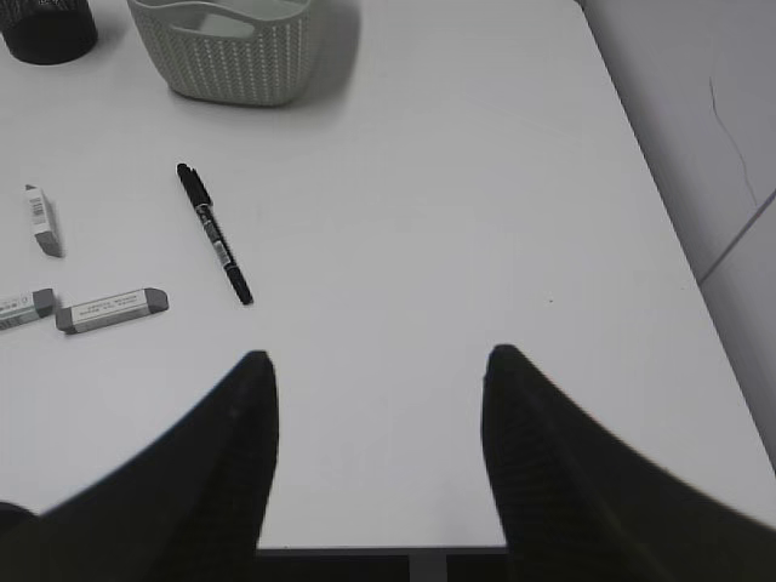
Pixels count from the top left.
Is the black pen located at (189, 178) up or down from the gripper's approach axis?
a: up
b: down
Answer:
b
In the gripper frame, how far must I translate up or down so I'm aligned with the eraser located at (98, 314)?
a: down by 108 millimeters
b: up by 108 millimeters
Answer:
a
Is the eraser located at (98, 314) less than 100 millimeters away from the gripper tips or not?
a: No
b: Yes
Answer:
a
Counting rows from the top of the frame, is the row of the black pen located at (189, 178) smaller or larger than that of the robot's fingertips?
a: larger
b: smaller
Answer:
b
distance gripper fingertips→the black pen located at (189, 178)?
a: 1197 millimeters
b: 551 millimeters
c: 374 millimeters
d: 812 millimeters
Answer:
c
